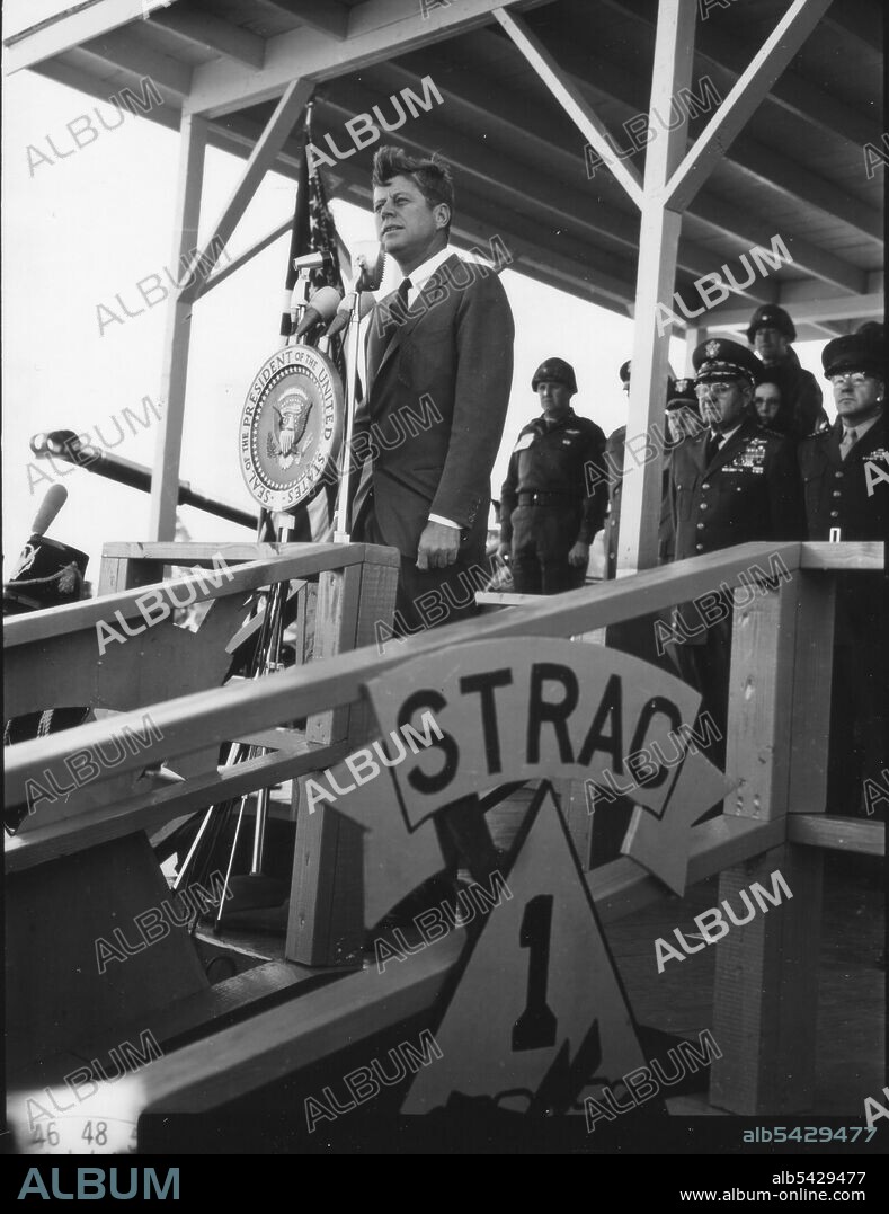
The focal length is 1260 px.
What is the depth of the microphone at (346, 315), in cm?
323.2
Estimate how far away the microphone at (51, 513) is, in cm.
409.4
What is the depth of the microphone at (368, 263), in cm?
324.0
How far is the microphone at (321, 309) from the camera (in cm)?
357.4
